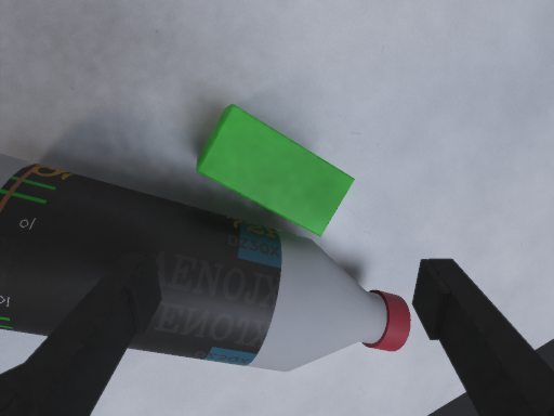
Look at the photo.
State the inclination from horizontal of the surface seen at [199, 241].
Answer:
around 52°
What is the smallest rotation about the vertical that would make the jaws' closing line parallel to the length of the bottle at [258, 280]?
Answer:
around 19°
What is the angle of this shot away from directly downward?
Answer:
around 18°
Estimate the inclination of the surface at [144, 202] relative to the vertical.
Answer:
around 12°
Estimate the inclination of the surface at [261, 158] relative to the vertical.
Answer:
around 90°
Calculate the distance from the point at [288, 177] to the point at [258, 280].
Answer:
around 4 centimetres
